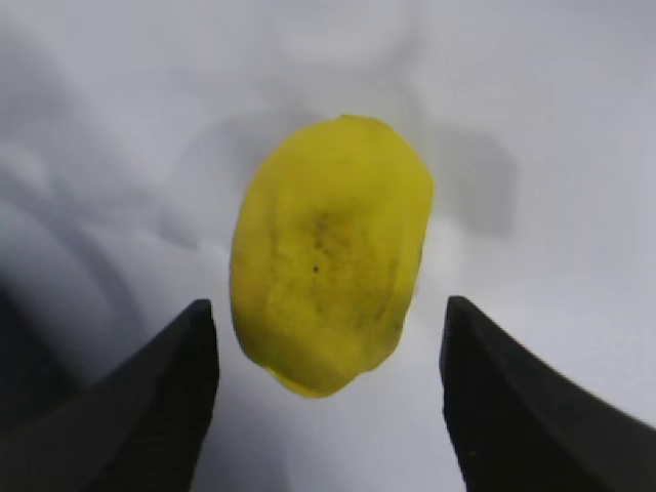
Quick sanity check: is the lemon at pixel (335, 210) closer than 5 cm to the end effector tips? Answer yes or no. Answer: Yes.
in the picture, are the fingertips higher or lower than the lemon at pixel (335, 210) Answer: Lower.
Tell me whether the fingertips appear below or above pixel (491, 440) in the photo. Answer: Above.
